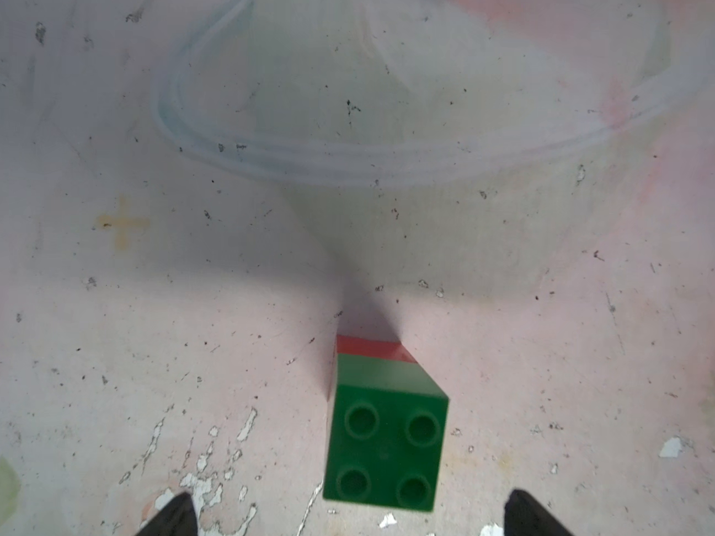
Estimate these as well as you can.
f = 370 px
the green square lego brick @ (389, 405) left-right relation to gripper: Right.
the green square lego brick @ (389, 405) camera distance: 10.0 centimetres.
wrist cam up-down from the gripper's centerline to the green square lego brick @ (389, 405): Up by 1.6 centimetres.
